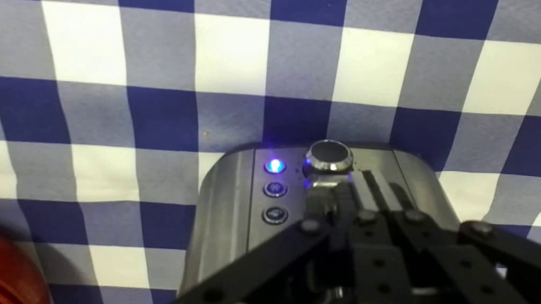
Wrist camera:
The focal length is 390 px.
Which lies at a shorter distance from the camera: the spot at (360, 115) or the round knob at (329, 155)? round knob at (329, 155)
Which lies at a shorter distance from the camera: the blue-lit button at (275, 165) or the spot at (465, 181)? blue-lit button at (275, 165)
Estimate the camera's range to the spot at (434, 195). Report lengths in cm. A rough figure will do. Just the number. 20
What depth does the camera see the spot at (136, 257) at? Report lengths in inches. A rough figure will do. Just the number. 12
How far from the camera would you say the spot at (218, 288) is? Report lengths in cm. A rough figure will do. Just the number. 10
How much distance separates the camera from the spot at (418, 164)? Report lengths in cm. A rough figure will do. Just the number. 22
